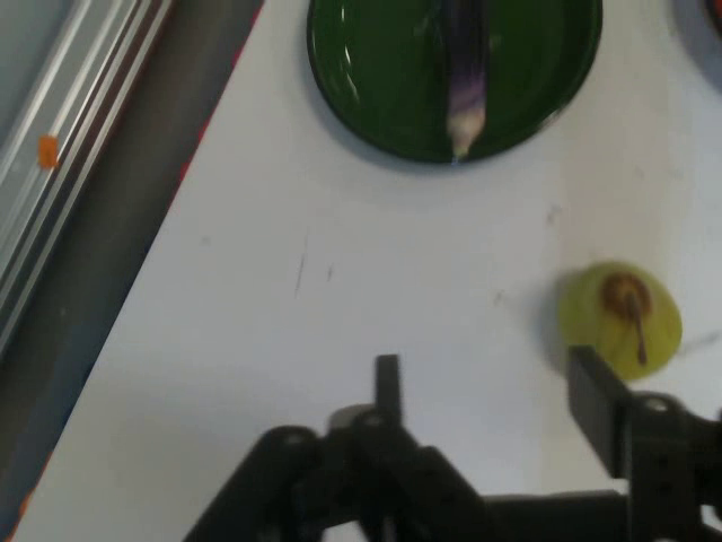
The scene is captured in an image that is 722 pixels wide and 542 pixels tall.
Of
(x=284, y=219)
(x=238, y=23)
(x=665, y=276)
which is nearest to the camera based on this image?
(x=665, y=276)

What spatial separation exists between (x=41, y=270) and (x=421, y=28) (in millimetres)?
379

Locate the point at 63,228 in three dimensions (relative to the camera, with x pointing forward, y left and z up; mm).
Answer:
(595, 258, 36)

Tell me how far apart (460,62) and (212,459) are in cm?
35.4

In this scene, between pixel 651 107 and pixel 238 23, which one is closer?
pixel 651 107

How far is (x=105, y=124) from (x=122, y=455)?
27.8 cm

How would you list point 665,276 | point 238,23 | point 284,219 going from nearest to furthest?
point 665,276, point 284,219, point 238,23

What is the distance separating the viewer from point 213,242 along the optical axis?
55.0cm

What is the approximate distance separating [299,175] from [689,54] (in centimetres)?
30.9

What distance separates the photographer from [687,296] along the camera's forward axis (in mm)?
489

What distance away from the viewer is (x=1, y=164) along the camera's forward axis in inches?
22.77

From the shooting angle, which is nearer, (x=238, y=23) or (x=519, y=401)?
(x=519, y=401)

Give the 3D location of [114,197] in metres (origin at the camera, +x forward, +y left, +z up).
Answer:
(0.606, 0.218, 0.065)

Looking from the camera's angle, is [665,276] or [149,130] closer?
[665,276]

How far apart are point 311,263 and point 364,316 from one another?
6.0 centimetres

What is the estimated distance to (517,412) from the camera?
0.495 meters

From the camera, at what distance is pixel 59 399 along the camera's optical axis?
0.591m

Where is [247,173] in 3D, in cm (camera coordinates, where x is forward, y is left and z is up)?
(55.5, 9.3, 7.9)

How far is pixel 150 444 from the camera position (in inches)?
20.96

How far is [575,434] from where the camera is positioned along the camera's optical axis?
1.596ft

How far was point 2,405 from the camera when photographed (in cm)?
60.0

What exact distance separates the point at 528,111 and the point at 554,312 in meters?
0.151

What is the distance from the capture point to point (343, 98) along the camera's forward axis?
533 mm
